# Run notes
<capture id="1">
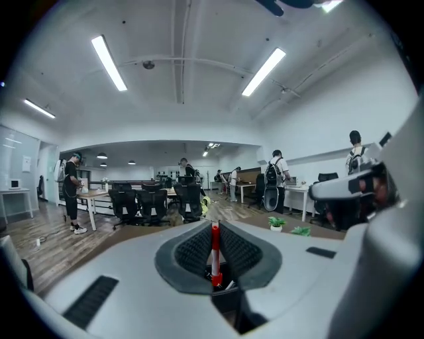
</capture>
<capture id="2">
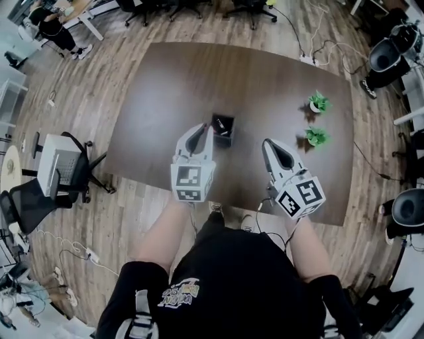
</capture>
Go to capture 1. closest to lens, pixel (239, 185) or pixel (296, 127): Pixel (296, 127)
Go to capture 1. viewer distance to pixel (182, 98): 2.49 m
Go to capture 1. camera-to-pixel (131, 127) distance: 2.36 m
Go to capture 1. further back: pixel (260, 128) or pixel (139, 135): Pixel (260, 128)
